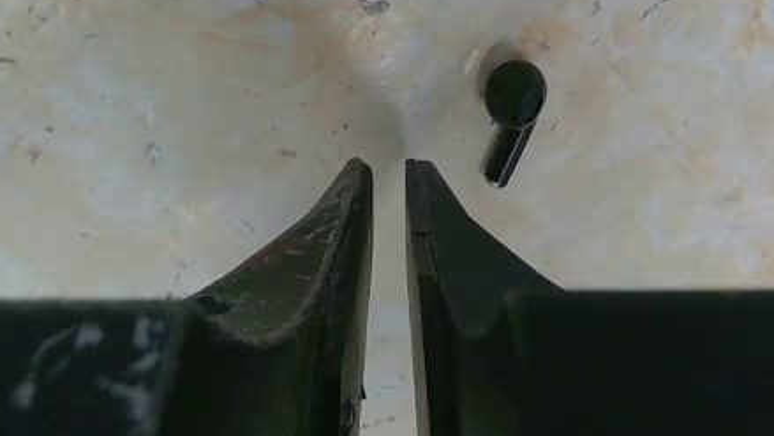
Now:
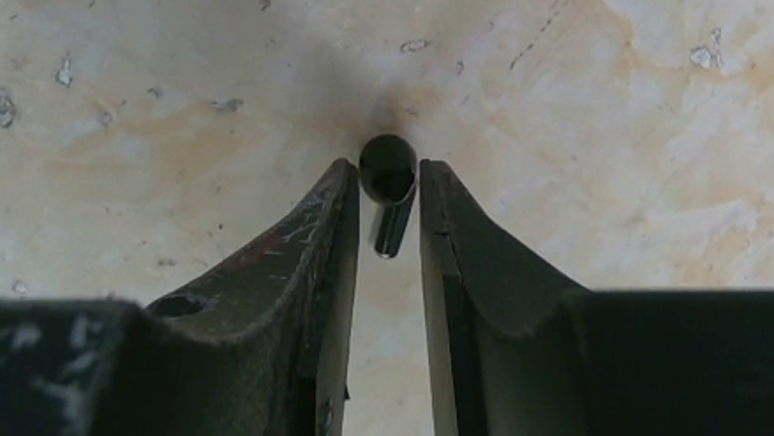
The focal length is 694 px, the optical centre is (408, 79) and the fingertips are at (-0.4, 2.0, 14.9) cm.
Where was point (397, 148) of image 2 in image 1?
[529, 74]
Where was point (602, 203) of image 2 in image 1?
[704, 175]
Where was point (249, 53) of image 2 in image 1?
out of view
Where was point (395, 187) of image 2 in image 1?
[524, 111]
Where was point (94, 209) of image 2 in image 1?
[234, 86]
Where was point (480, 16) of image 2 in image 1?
out of view
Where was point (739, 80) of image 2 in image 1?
out of view
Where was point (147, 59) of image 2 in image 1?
out of view
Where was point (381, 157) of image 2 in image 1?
[511, 82]
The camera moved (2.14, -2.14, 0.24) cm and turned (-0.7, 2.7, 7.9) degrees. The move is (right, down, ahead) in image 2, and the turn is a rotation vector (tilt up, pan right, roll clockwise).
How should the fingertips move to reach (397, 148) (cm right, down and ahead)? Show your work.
Match in image 1: (529, 74)
Lens distortion: small
Without the rotation = (529, 74) rotated by (0.7, -2.7, -7.9) degrees = (493, 51)
Parallax in y = 51 - 148 = -97 px
Pixels from centre = 51 - 79 = -28 px
Depth = (focal length · move down - pixels from centre · move ahead) / parallax = (694 · (-2.14) - (-28) · 0.24) / (-97) = (-1485.16 - (-6.72)) / (-97) = -1478.44 / (-97) = 15.2 cm
Right of the camera = (x - centre x) · depth / focal length = (397 - 408) · 15.2 / 694 = -0.2 cm
Down from the camera = (y - centre y) · depth / focal length = (148 - 79) · 15.2 / 694 = 1.5 cm
From the fingertips = (right, down, depth) - fingertips = (-0.2, 1.5, 15.2) - (-0.4, 2.0, 14.9) = (0.2, -0.5, 0.3) cm
Is that point where the fingertips would close? maybe
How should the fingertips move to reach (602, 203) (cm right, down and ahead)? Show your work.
Match in image 1: (704, 175)
Lens distortion: small
Without the rotation = (704, 175) rotated by (0.7, -2.7, -7.9) degrees = (675, 126)
Parallax in y = 126 - 203 = -77 px
Pixels from centre = 126 - 79 = 47 px
Depth = (focal length · move down - pixels from centre · move ahead) / parallax = (694 · (-2.14) - 47 · 0.24) / (-77) = (-1485.16 - 11.28) / (-77) = -1496.44 / (-77) = 19.4 cm
Right of the camera = (x - centre x) · depth / focal length = (602 - 408) · 19.4 / 694 = 5.4 cm
Down from the camera = (y - centre y) · depth / focal length = (203 - 79) · 19.4 / 694 = 3.5 cm
From the fingertips = (right, down, depth) - fingertips = (5.4, 3.5, 19.4) - (-0.4, 2.0, 14.9) = (5.8, 1.5, 4.5) cm
Is that point where the fingertips would close? no
